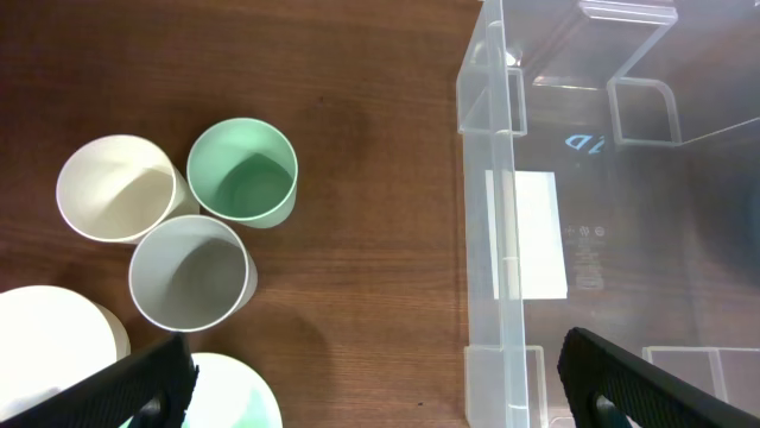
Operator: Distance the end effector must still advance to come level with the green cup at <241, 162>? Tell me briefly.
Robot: Around 25.1cm to go.
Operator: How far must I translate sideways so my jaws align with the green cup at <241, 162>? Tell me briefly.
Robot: From here, 12.2cm to the left.
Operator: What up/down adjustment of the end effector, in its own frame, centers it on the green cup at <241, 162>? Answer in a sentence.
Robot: Move 3.4cm down.
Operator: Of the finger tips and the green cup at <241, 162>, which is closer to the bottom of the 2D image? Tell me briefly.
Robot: The finger tips are nearer the bottom of the 2D image than the green cup at <241, 162>.
